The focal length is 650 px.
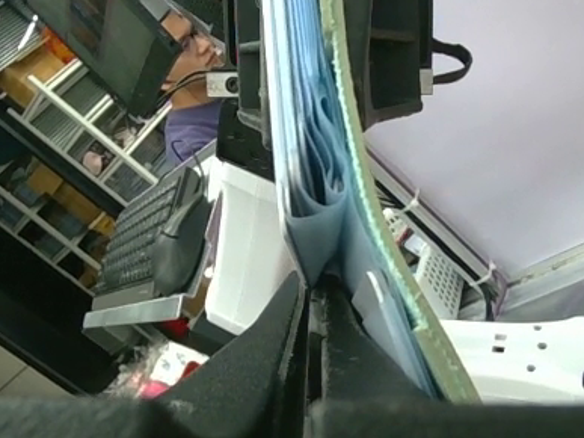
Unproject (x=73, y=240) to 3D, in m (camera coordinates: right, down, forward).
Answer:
(-1.496, 0.149, 4.607)

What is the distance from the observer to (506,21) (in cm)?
60.6

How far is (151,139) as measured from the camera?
4.60 meters

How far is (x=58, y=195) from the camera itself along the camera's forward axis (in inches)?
179.90

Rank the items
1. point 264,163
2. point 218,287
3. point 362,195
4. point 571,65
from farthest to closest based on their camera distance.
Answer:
1. point 571,65
2. point 218,287
3. point 264,163
4. point 362,195

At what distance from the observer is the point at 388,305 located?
0.369 feet

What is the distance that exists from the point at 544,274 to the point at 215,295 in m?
0.46

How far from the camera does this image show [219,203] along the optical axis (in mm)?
598

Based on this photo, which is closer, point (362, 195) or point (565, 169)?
point (362, 195)

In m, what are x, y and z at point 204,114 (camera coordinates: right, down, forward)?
(-0.192, -0.235, 1.469)

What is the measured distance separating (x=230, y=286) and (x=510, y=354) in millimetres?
201

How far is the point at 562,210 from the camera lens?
28.51 inches

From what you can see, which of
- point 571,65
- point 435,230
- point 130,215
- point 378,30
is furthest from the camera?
point 130,215

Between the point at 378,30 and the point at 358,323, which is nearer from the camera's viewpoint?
the point at 358,323

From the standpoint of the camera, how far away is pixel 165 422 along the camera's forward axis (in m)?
0.04

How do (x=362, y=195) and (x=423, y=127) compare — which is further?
(x=423, y=127)

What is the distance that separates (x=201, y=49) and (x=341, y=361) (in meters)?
0.57

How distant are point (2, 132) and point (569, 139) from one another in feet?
14.44

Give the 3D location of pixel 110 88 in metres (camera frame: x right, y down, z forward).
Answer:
(-0.227, -0.166, 0.839)

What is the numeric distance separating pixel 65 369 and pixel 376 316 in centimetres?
440.1

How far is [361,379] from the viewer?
0.09 m

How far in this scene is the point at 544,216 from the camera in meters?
0.74

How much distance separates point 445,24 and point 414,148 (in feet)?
0.52
